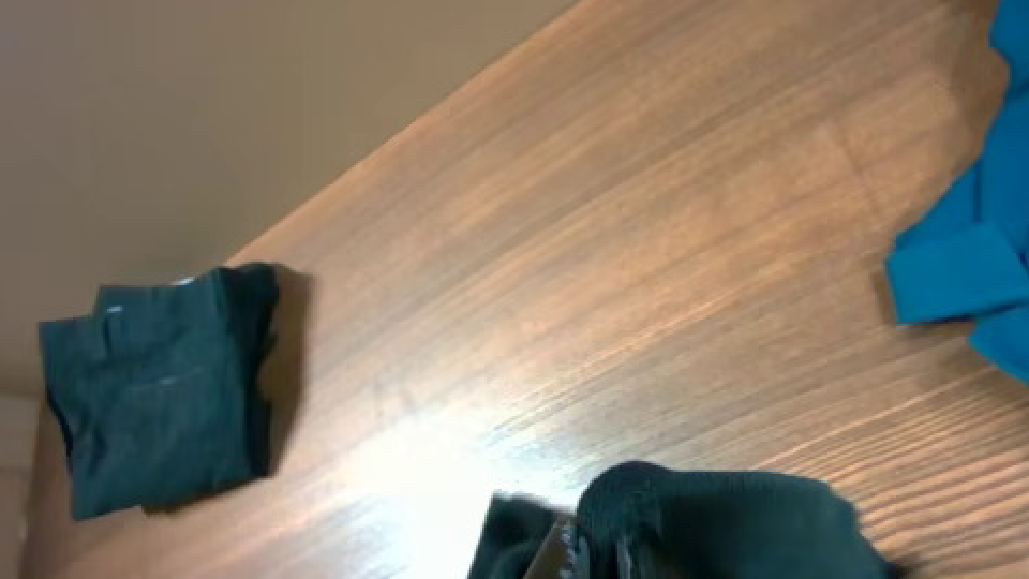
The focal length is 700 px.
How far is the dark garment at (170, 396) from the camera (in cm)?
75.6
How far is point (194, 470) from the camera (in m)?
0.691
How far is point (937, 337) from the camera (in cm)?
45.1
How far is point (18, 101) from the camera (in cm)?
61.7
